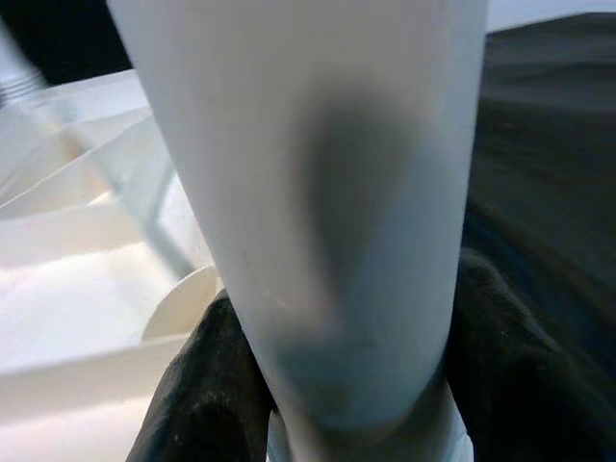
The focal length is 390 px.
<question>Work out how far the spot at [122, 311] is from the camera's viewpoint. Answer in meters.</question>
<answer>0.21 meters, roughly.</answer>
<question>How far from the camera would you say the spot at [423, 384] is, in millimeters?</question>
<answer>Roughly 63 millimeters.</answer>
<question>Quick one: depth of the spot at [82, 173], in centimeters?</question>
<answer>Close to 29 centimeters.</answer>
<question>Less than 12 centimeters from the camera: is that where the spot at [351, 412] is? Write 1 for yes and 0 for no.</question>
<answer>1</answer>
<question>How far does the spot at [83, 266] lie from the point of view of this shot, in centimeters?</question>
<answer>24 centimeters, roughly.</answer>
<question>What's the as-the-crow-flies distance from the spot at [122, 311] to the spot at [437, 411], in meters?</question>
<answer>Roughly 0.18 meters.</answer>
